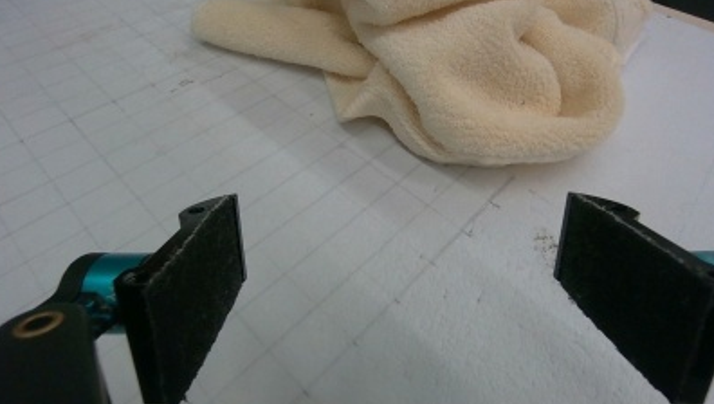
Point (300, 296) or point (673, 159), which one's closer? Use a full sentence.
Of point (673, 159) and point (300, 296), the shallower in depth is point (300, 296).

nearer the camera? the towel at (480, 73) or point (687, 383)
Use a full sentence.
Looking at the towel at (480, 73) and point (687, 383), the camera sits closer to point (687, 383).

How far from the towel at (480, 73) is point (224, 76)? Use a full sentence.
The distance from point (224, 76) to the towel at (480, 73) is 15.4cm.

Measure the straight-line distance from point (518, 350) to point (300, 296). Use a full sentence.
The estimated distance from point (300, 296) to point (518, 350) is 8.5cm.

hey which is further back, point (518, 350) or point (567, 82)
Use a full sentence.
Out of point (518, 350) and point (567, 82), the one further from the camera is point (567, 82).

